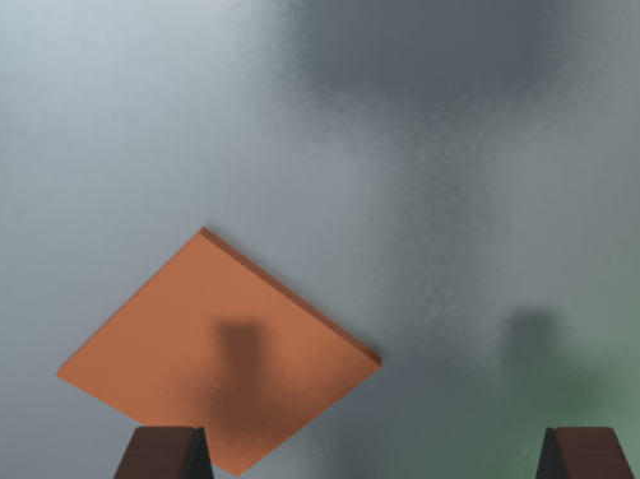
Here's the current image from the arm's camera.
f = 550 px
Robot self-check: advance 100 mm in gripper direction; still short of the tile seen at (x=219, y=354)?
no

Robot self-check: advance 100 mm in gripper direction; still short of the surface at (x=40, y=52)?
no

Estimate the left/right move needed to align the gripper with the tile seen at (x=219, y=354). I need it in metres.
0.046 m left

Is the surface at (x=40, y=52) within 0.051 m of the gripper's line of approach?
no

